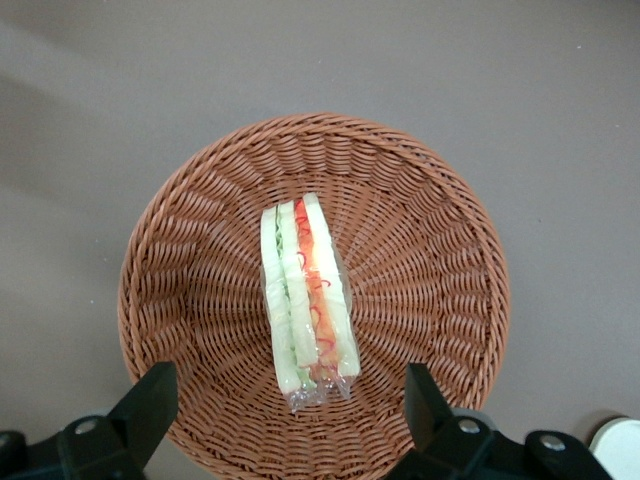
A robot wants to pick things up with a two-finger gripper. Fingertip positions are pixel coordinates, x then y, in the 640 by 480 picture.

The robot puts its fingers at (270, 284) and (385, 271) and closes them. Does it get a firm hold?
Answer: No

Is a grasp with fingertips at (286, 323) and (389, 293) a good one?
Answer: No

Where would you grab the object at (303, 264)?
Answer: [[249, 327], [367, 297]]

